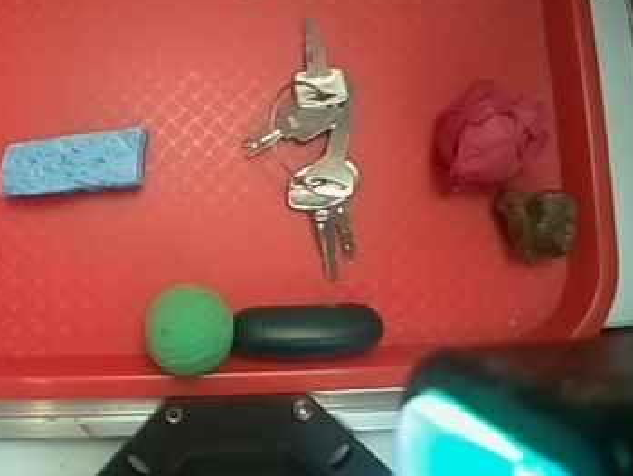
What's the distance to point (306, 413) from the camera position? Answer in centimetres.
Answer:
about 27.3 centimetres
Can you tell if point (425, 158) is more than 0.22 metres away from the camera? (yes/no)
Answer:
yes
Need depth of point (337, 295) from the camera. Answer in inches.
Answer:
about 11.8 inches
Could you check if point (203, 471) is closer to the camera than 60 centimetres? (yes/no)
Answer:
yes
